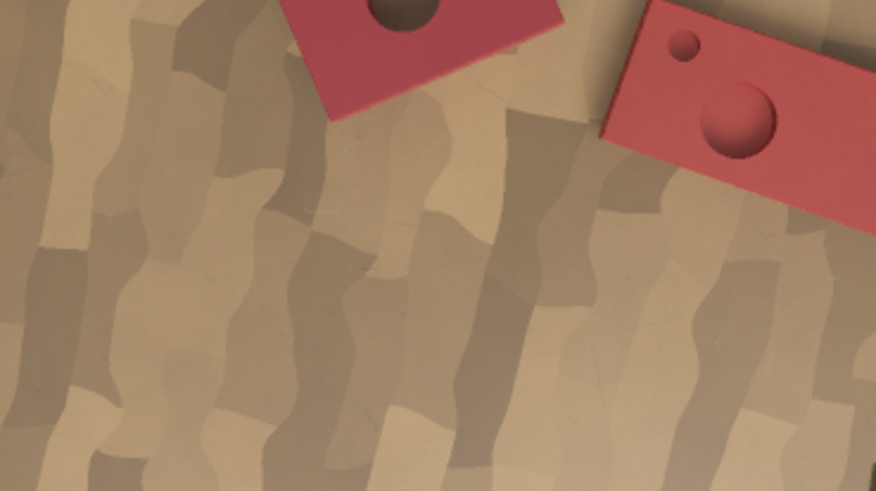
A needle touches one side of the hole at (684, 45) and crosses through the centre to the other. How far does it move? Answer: 8 mm
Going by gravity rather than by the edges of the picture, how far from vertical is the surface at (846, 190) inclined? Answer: 90°
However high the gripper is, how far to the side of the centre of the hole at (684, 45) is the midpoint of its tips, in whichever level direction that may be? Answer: 78 mm
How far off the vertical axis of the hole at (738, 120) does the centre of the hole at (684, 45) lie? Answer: 23 mm
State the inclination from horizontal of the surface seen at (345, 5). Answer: 0°
